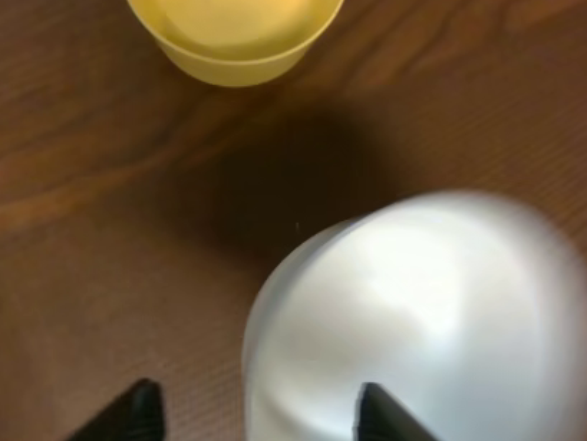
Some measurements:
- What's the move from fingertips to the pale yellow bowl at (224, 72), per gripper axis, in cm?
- 1.6 cm to the left, then 5.5 cm up, then 18.2 cm forward
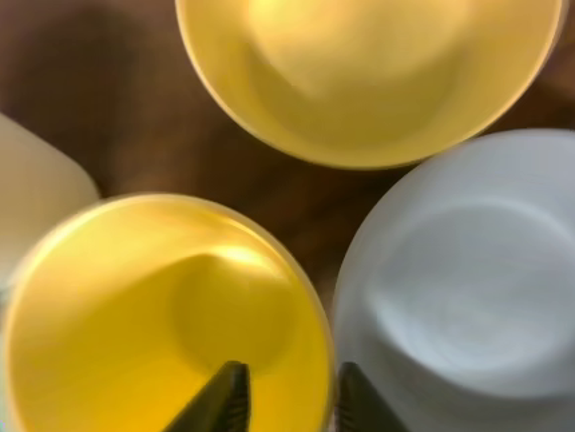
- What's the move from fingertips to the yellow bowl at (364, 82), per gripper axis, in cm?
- 3.1 cm to the right, then 5.6 cm up, then 11.5 cm forward
